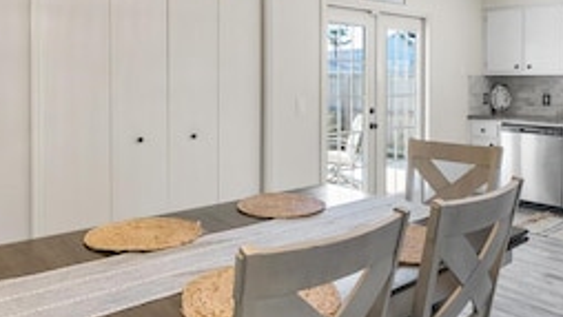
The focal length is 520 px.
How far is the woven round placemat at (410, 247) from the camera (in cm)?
170.2
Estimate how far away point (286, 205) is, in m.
2.183
